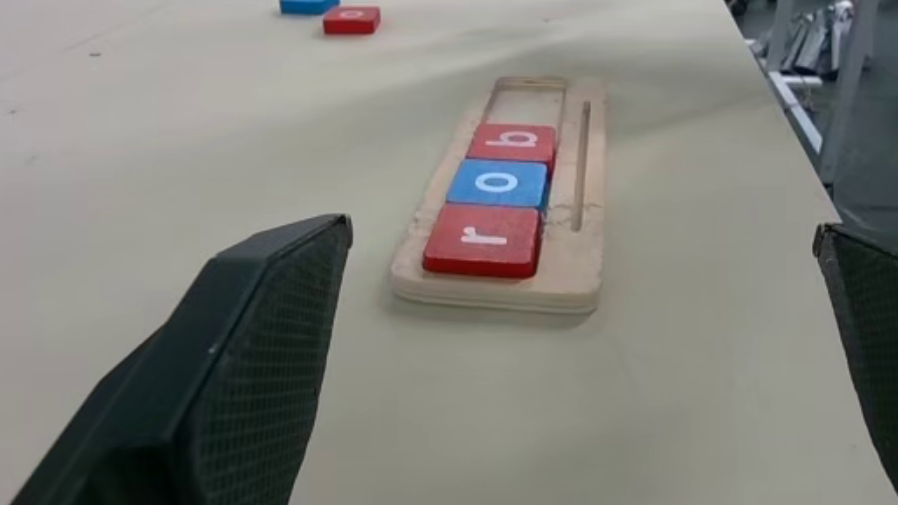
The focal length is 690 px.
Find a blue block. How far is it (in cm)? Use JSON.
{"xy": [483, 182], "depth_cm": 23.1}
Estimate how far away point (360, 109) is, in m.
0.32
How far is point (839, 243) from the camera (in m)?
0.10
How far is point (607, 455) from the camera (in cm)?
14.7
